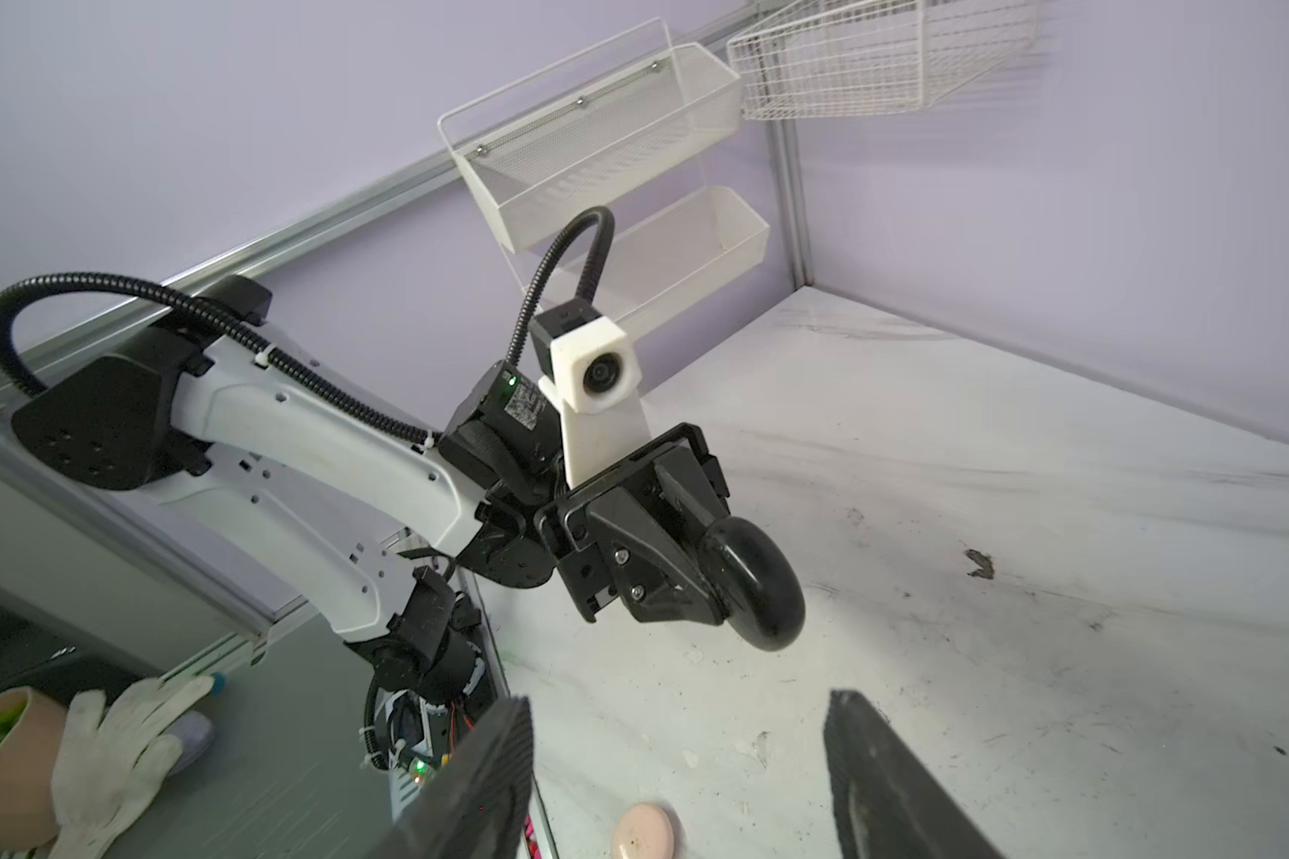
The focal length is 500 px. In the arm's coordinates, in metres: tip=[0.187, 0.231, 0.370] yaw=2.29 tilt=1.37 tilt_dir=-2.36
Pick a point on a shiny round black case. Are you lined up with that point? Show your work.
Shiny round black case: at (761, 597)
Spot straight below the gripper: below the image
Offset right in the image ≈ 0.015 m
Offset up in the image ≈ 0.058 m
Image right, in the arm's axes = (cos(yaw), sin(yaw)) = (cos(2.29), sin(2.29)) = (-0.659, 0.752)
Image up, in the arm's axes = (-sin(yaw), cos(yaw)) = (-0.752, -0.659)
Move = offset right · image right + offset up · image up = 0.015 · (-0.659, 0.752) + 0.058 · (-0.752, -0.659) = (-0.054, -0.027) m
Goal = tip + move = (0.187, 0.231) + (-0.054, -0.027) = (0.133, 0.204) m
Distance to move = √((-0.054)² + (-0.027)²) = 0.060 m
Lined up (within 0.02 m)? 0.060 ≥ 0.02, so no
